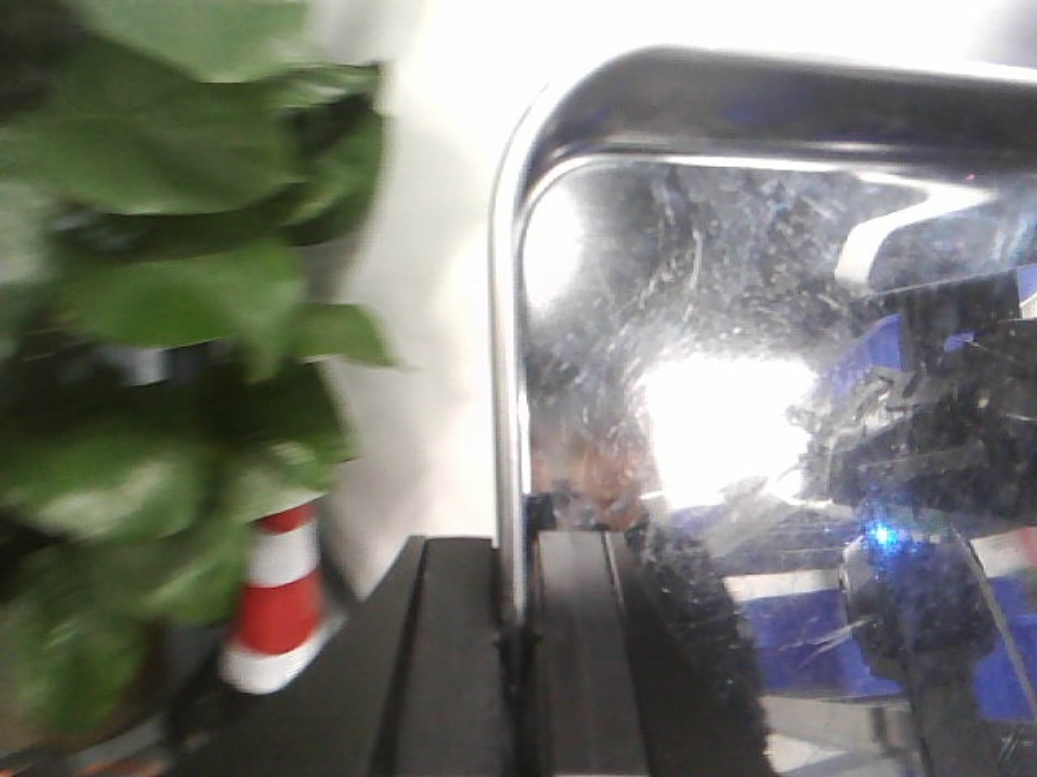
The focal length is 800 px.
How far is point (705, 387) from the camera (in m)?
0.153
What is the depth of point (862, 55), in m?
0.145
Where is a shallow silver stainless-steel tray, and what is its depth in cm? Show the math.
Position in the image: (665, 174)
Edge pixels: (764, 59), (764, 536)
Size in the image = 536 - 59 = 477 px
Actual size ≈ 8.7 cm
Depth = focal length * actual size / size in the image = 800 * 8.7 / 477 = 14.6 cm
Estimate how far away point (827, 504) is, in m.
0.156
